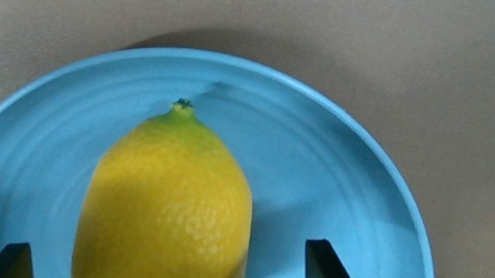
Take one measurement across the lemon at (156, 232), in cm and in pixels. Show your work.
True span ≈ 5.4 cm
Edge pixels: (79, 220), (248, 248)
Span in pixels = √((248 − 79)² + (248 − 220)²) = 171 px
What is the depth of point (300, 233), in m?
0.184
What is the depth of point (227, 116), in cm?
17.9
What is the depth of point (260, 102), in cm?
17.3
